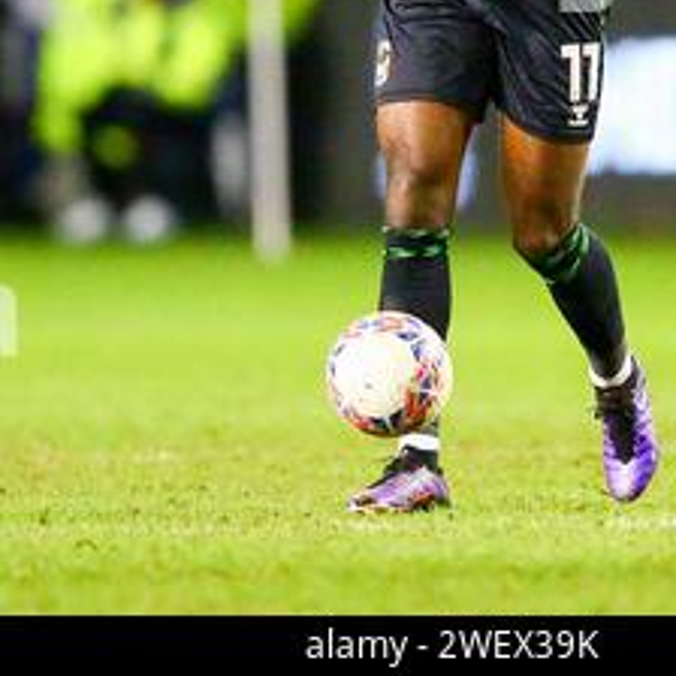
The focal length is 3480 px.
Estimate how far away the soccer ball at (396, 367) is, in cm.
738.7
